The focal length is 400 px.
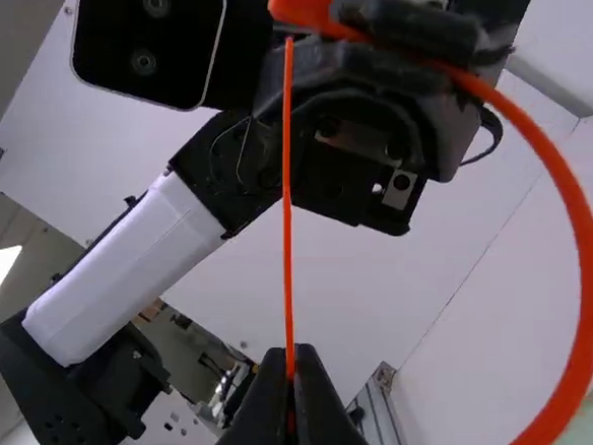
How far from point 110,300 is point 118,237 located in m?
0.047

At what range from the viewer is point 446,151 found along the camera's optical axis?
0.315 feet

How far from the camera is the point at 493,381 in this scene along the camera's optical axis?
55.3cm

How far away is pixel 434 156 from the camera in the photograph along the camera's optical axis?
4.03 inches

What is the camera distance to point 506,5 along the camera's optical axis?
0.112 m

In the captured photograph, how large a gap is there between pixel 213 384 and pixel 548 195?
180.7cm

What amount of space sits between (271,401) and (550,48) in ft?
2.676

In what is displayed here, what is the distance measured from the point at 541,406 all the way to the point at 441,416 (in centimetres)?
18.2

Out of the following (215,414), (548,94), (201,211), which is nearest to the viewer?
(201,211)

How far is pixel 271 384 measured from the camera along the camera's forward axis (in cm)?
7.2

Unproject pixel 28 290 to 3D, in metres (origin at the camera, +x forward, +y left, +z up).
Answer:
(3.038, 2.077, -0.525)

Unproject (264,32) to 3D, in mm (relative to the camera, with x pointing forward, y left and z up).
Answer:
(138, 11, 66)

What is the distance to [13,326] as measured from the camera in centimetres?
28.7

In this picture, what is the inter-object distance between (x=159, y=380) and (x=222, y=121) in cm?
24.8

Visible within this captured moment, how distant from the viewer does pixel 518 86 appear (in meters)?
0.758

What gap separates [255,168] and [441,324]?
2.413 ft

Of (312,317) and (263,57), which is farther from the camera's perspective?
(312,317)

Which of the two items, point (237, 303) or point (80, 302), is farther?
point (237, 303)

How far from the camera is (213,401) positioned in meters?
1.948

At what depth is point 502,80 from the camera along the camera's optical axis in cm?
76.0

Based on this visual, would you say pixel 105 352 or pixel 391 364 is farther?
pixel 391 364

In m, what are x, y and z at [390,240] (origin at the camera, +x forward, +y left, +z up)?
(0.798, -0.187, -0.036)

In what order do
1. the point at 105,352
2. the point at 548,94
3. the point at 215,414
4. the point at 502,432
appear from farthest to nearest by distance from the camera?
the point at 215,414 > the point at 548,94 > the point at 502,432 > the point at 105,352
